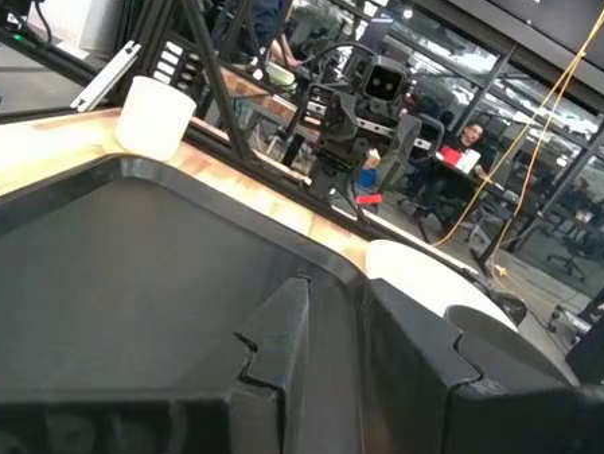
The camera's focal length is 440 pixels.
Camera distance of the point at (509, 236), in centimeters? The camera is 476.2 centimeters from the point at (509, 236).
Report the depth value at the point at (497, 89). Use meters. The point at (497, 89) sits about 4.397 meters away.
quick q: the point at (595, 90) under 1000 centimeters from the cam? Yes
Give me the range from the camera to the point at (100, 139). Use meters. Maybe 0.584 meters.
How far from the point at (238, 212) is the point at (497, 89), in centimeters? Close to 455.4 centimeters.
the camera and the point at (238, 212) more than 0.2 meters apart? Yes
